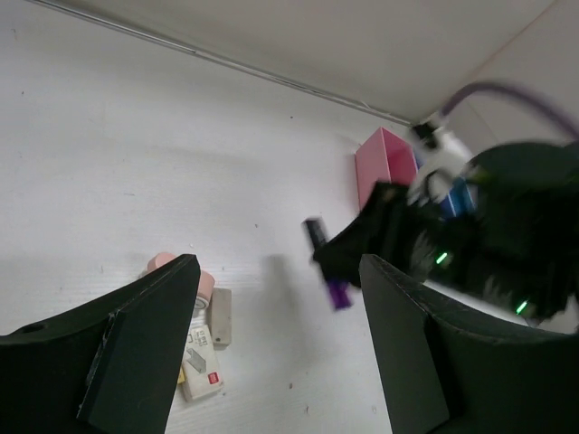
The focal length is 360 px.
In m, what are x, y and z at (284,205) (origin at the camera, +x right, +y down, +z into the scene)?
(-0.010, -0.022, 0.475)

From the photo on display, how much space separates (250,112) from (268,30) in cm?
16.4

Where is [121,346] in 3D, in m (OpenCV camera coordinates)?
(-0.039, 0.029, 0.081)

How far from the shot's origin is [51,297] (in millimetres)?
272

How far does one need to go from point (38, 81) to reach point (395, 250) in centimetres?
39.7

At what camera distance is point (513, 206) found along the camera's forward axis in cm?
18.5

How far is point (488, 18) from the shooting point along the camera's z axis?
69.3cm

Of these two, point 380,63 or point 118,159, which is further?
point 380,63

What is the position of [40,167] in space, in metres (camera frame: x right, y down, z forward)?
(-0.231, -0.050, 0.321)

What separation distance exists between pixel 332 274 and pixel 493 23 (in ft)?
2.28

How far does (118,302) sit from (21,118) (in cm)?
34.7

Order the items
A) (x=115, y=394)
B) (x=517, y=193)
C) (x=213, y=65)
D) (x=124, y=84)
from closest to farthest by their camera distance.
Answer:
(x=115, y=394) → (x=517, y=193) → (x=124, y=84) → (x=213, y=65)

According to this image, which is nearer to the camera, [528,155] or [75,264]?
[528,155]

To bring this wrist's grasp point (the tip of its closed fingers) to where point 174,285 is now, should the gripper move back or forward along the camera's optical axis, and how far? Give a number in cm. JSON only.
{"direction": "back", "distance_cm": 3.3}

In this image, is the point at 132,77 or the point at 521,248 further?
the point at 132,77

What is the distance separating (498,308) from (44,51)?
1.666 feet

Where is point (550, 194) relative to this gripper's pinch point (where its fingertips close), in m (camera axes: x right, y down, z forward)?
(0.137, -0.030, 0.029)

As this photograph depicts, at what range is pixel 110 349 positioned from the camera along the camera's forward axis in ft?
0.25

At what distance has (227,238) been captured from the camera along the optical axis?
1.296 feet

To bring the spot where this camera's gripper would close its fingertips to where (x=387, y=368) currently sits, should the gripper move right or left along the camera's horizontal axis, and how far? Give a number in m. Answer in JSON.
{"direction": "right", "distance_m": 0.036}

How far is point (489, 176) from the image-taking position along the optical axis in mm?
196

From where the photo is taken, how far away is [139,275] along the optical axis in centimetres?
31.9

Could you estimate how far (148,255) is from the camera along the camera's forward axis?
0.33 m

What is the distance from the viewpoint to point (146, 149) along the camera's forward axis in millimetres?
398

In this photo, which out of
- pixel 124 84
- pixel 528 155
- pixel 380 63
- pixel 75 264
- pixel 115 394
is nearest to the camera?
pixel 115 394

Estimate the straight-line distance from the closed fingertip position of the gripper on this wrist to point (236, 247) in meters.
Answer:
0.25

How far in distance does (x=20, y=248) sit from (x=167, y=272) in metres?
0.24
